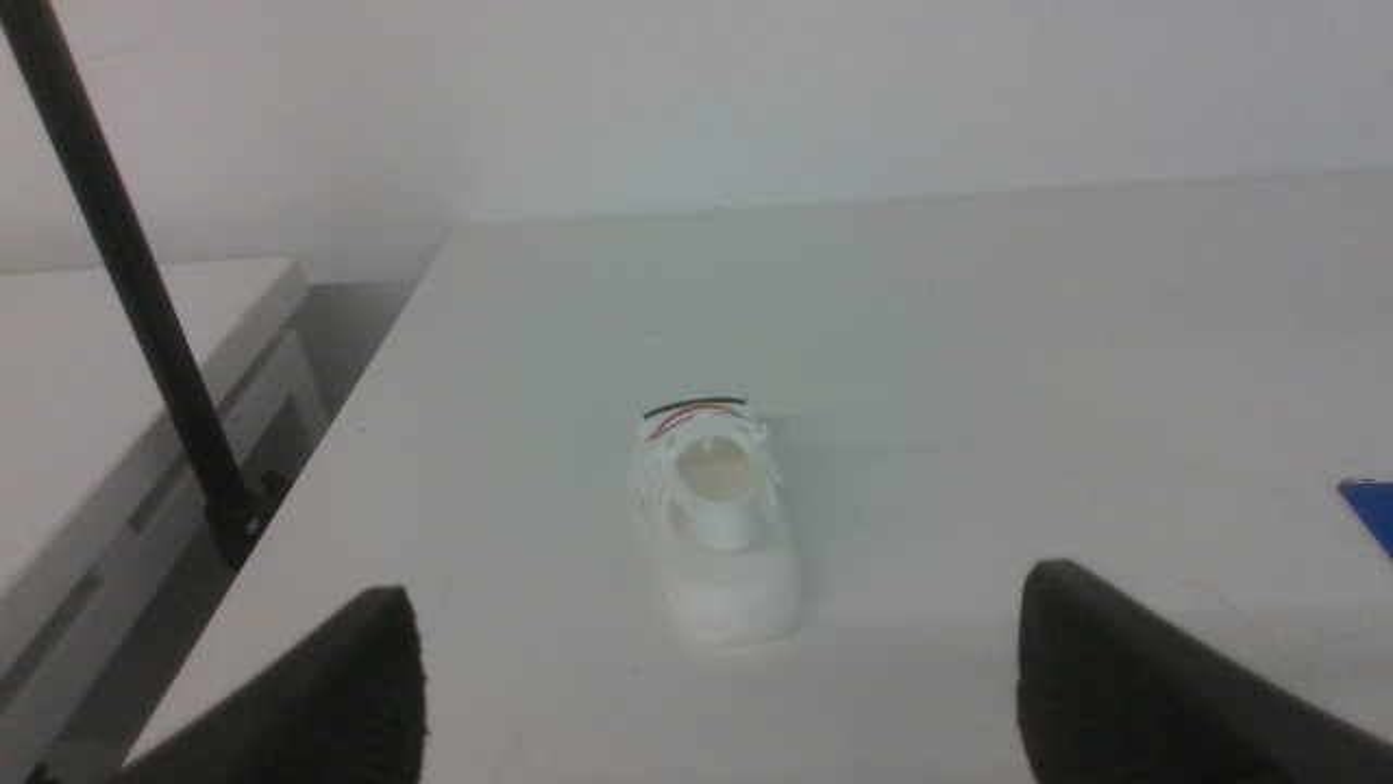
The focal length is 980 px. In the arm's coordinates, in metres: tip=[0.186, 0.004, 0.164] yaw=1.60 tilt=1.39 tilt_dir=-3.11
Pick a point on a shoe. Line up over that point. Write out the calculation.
Shoe: pixel (717, 523)
Going straight down, the gripper lands: below the image
Gap right in the image ≈ -0.002 m
Gap up in the image ≈ 0.167 m
Image right, in the arm's axes = (cos(yaw), sin(yaw)) = (cos(1.60), sin(1.60)) = (-0.029, 1.000)
Image up, in the arm's axes = (-sin(yaw), cos(yaw)) = (-1.000, -0.029)
Move = gap right × image right + gap up × image up = -0.002 × (-0.029, 1.000) + 0.167 × (-1.000, -0.029) = (-0.167, -0.007) m
Goal = tip + move = (0.186, 0.004) + (-0.167, -0.007) = (0.019, -0.003) m
Distance to move = √((-0.167)² + (-0.007)²) = 0.167 m
Lined up before the move (within 0.02 m)? 0.167 ≥ 0.02, so no
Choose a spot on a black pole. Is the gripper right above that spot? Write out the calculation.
Black pole: pixel (142, 308)
Going straight down, the gripper lands: below the image
Gap right in the image ≈ -0.248 m
Gap up in the image ≈ 0.305 m
Image right, in the arm's axes = (cos(yaw), sin(yaw)) = (cos(1.60), sin(1.60)) = (-0.029, 1.000)
Image up, in the arm's axes = (-sin(yaw), cos(yaw)) = (-1.000, -0.029)
Move = gap right × image right + gap up × image up = -0.248 × (-0.029, 1.000) + 0.305 × (-1.000, -0.029) = (-0.298, -0.257) m
Goal = tip + move = (0.186, 0.004) + (-0.298, -0.257) = (-0.112, -0.253) m
Distance to move = √((-0.298)² + (-0.257)²) = 0.394 m
Lined up (within 0.02 m)? 0.394 ≥ 0.02, so no
